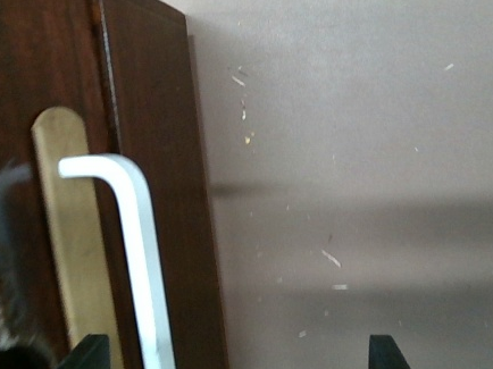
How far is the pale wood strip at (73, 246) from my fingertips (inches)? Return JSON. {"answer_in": 3}
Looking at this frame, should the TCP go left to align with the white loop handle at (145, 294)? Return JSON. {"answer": true}
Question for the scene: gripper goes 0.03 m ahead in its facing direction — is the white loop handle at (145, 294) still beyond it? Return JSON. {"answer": false}
